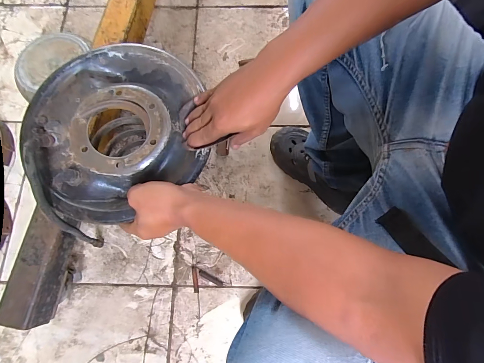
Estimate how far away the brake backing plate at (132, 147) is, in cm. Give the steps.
Edge pixels: (31, 190), (196, 75)
True size ~ 28.3 cm
Size in pixels = sqrt((196 - 31)**2 + (190 - 75)**2) = 201 px
Focal length ~ 270 px
Depth = focal length * true size / size in pixels = 270 * 28.3 / 201 = 38.0 cm
